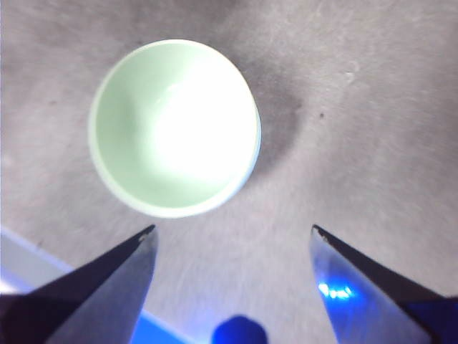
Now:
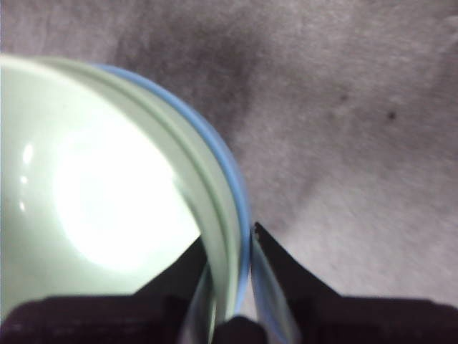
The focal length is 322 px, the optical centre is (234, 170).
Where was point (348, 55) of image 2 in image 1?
[302, 85]
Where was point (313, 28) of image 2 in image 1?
[286, 72]
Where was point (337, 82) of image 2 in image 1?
[297, 97]
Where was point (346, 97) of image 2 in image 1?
[301, 105]
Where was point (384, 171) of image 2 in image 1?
[319, 142]
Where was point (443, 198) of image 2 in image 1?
[348, 156]
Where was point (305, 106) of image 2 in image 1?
[281, 108]
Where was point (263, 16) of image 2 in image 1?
[263, 65]
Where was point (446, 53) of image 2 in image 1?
[347, 87]
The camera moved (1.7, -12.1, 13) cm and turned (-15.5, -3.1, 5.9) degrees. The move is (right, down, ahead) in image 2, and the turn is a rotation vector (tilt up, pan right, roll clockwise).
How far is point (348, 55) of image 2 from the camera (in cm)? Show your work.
Same point in image 1: (302, 85)
Lens distortion: small
Without the rotation = (302, 85) rotated by (15.5, 3.1, -5.9) degrees = (315, -29)
Parallax in y = -29 - 55 = -84 px
Pixels from centre = -29 - 170 = -199 px
Depth = (focal length * move down - pixels from centre * move ahead) / parallax = (322 * (-12.1) - (-199) * 13) / (-84) = (-3896.2 - (-2587)) / (-84) = -1309.2 / (-84) = 15.6 cm
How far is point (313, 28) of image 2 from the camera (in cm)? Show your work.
Same point in image 1: (286, 72)
Lens distortion: small
Without the rotation = (286, 72) rotated by (15.5, 3.1, -5.9) degrees = (296, -43)
Parallax in y = -43 - 28 = -71 px
Pixels from centre = -43 - 170 = -213 px
Depth = (focal length * move down - pixels from centre * move ahead) / parallax = (322 * (-12.1) - (-213) * 13) / (-71) = (-3896.2 - (-2769)) / (-71) = -1127.2 / (-71) = 15.9 cm
